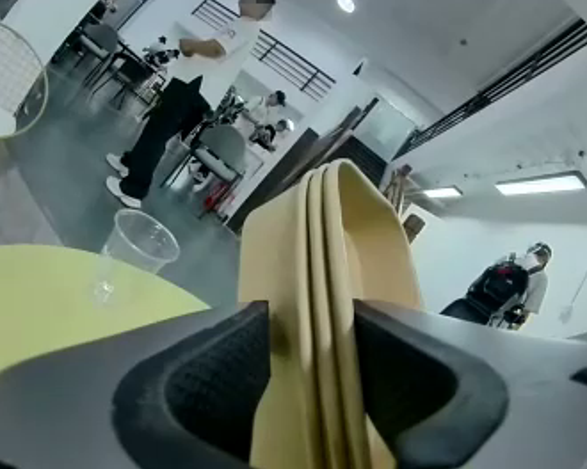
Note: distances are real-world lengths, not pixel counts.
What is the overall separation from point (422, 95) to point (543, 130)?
16.656 ft

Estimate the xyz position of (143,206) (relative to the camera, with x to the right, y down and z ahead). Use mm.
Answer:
(-1034, -156, 1728)

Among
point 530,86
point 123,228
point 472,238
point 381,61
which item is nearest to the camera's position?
point 123,228

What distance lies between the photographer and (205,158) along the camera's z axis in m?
2.16

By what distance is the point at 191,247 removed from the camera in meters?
1.81

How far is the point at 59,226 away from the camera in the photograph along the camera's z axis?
98.9 centimetres

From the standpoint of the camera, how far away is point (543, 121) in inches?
60.93

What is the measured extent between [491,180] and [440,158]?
2.706 ft

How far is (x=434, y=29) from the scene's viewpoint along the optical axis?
4.05 metres

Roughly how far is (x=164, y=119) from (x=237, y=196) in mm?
1224

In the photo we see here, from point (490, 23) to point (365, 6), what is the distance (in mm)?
2824

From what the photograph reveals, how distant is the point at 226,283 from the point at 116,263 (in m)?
1.53

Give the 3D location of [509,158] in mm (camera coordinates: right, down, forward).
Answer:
(2434, -740, 2412)

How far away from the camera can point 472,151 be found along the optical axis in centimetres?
280.2

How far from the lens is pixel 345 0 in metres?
4.55

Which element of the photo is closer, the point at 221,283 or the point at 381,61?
the point at 221,283

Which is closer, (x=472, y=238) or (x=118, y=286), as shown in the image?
(x=118, y=286)

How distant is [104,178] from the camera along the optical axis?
1.60 m

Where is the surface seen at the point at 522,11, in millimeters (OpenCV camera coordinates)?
(3774, -3416, 2503)

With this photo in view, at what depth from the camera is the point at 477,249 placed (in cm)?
317.9

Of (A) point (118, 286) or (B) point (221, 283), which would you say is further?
(B) point (221, 283)

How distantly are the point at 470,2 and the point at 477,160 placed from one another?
10.557 feet

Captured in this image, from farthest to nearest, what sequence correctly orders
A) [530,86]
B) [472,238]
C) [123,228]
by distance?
[472,238], [530,86], [123,228]
